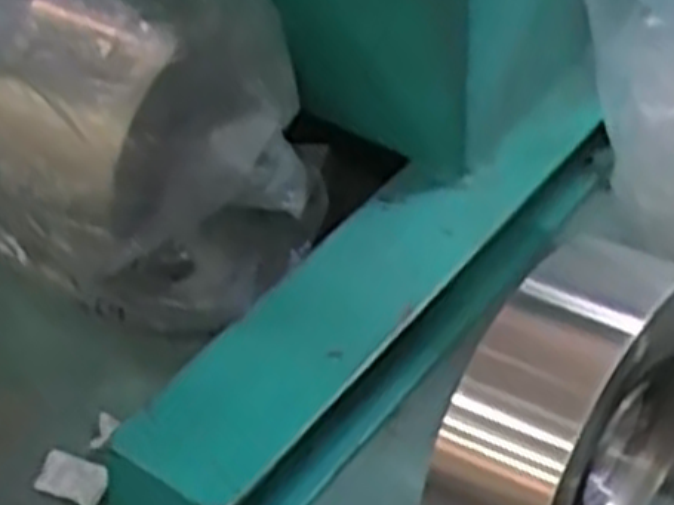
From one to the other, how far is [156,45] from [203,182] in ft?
0.37

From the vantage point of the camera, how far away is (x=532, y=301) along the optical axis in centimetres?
67.8

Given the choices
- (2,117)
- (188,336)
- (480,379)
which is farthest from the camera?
(188,336)

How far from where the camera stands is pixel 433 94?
923 millimetres

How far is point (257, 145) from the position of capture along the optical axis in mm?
848

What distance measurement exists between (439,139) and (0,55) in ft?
1.20

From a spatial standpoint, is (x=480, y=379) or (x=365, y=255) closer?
(x=480, y=379)

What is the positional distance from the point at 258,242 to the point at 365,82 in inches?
6.04

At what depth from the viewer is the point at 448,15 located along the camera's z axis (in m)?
0.88

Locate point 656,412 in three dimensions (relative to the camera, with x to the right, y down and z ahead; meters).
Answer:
(0.211, 0.107, 0.791)

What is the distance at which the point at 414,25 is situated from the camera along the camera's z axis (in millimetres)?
895

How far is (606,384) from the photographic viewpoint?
646 millimetres

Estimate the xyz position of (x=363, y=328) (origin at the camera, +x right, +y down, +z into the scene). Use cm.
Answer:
(1.9, 5.5, 82.9)

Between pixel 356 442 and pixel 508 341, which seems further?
pixel 356 442

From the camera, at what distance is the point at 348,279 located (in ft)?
2.81

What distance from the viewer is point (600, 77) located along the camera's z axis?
3.173 feet

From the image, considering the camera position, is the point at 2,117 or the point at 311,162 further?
the point at 311,162

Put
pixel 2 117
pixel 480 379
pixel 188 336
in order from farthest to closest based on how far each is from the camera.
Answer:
pixel 188 336 > pixel 2 117 > pixel 480 379

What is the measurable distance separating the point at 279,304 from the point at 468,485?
0.755 feet

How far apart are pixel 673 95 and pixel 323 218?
280 millimetres

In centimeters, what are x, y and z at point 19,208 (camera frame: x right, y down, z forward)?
(-24.3, -3.5, 85.5)

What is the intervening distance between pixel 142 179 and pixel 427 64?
240 mm

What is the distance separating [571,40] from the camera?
99.3 cm
